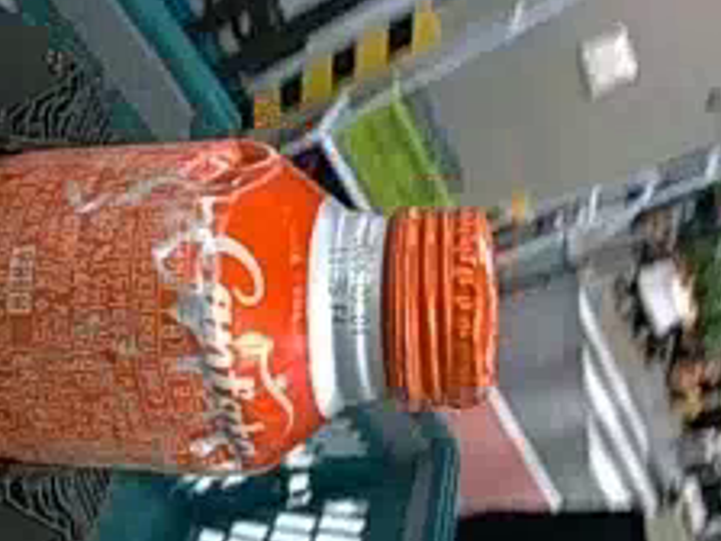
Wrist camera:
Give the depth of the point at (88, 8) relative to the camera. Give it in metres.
0.330 metres
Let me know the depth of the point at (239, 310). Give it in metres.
0.117 metres
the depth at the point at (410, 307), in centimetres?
12.6 centimetres
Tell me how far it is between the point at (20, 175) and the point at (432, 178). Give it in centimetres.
177.7 centimetres
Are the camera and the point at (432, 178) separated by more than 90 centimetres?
yes
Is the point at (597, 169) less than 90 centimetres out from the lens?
no
